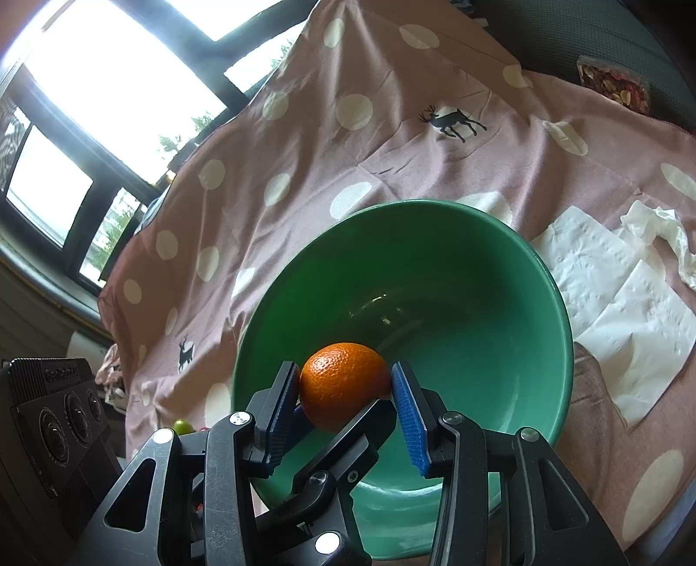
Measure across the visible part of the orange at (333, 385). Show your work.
Actual size: about 4.2 cm
Endpoints: (303, 408), (378, 354)
Size in pixels = sqrt((378 - 303)^2 + (408 - 354)^2) = 92 px
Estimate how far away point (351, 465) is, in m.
0.08
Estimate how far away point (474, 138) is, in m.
0.28
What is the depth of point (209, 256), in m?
0.48
